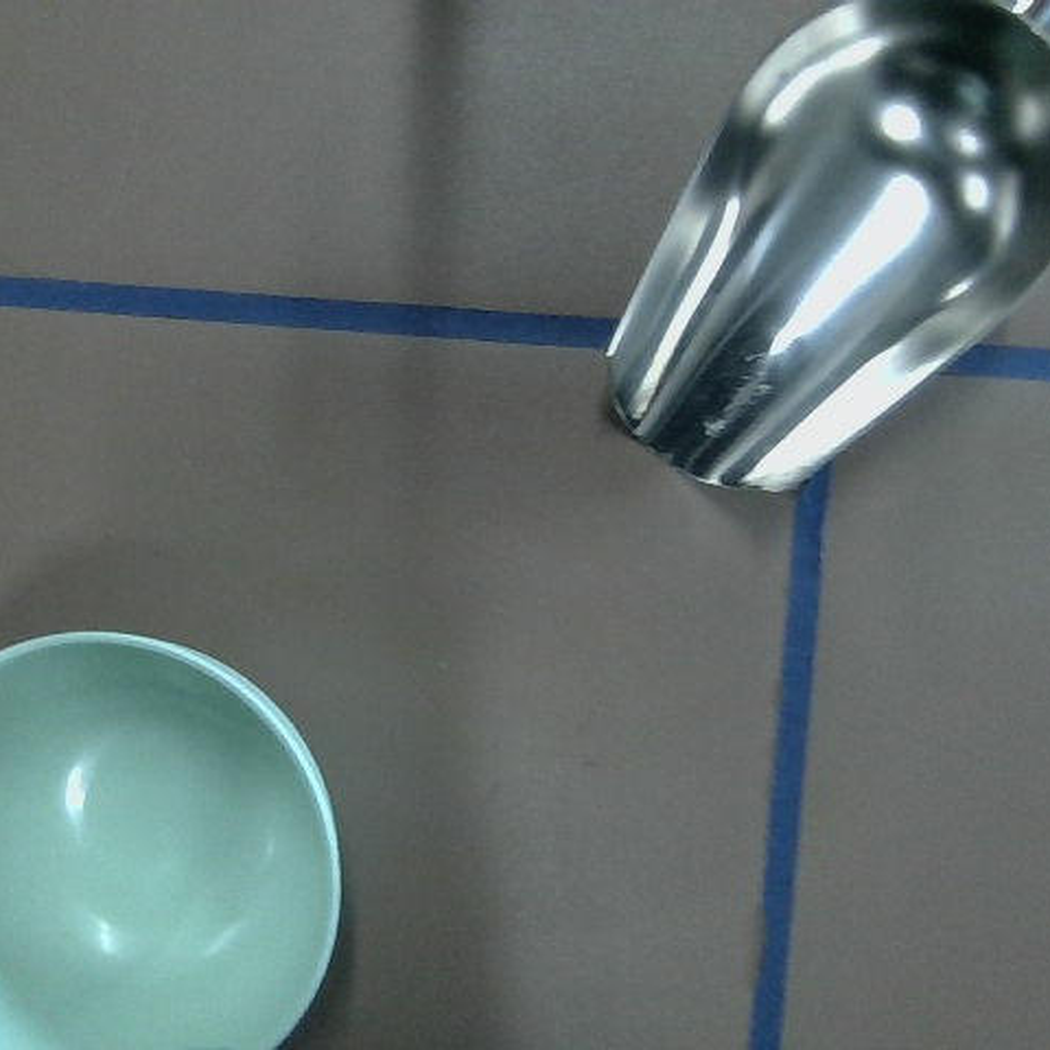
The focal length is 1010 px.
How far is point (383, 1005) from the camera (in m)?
0.34
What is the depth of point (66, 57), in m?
0.33
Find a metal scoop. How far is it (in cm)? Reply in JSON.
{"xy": [884, 187], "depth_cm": 29.2}
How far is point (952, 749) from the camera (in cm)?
32.0
